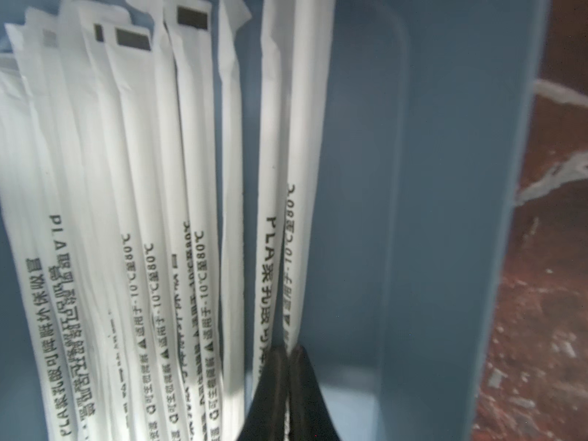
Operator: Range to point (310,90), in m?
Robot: 0.078 meters
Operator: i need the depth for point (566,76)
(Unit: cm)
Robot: 7.4 centimeters
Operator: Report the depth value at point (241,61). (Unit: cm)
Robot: 7.9 centimeters
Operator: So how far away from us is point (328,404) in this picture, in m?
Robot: 0.066 meters
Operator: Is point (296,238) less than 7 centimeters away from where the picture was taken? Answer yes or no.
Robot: No
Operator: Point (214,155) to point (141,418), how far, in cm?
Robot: 11.3 centimeters
